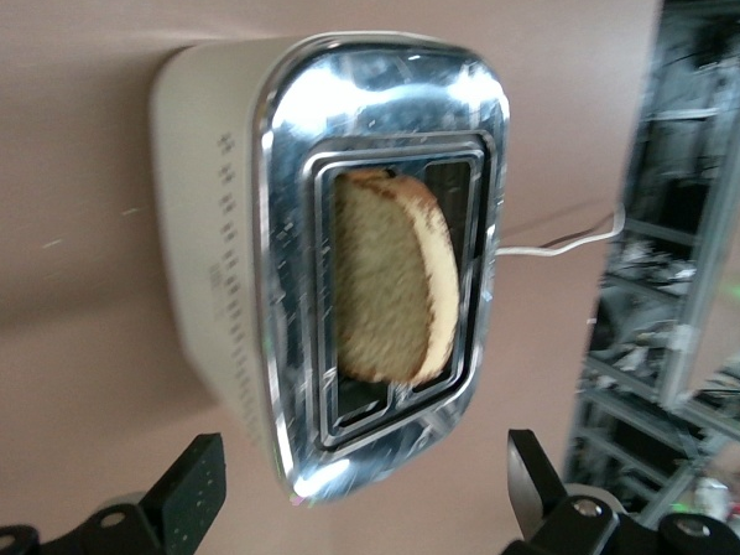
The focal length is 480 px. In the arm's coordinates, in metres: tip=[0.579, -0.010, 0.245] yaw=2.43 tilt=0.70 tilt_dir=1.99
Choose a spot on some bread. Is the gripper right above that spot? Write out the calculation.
Bread: pixel (394, 268)
Where the gripper would land: (284, 356)
Offset right in the image ≈ 0.049 m
Offset up in the image ≈ 0.035 m
Image right, in the arm's axes = (cos(yaw), sin(yaw)) = (cos(2.43), sin(2.43)) = (-0.757, 0.653)
Image up, in the arm's axes = (-sin(yaw), cos(yaw)) = (-0.653, -0.757)
Move = offset right × image right + offset up × image up = 0.049 × (-0.757, 0.653) + 0.035 × (-0.653, -0.757) = (-0.060, 0.006) m
Target = tip + move = (0.579, -0.010) + (-0.060, 0.006) = (0.519, -0.004) m
Distance to move = √((-0.060)² + 0.006²) = 0.060 m
Lined up (within 0.02 m)? 0.060 ≥ 0.02, so no
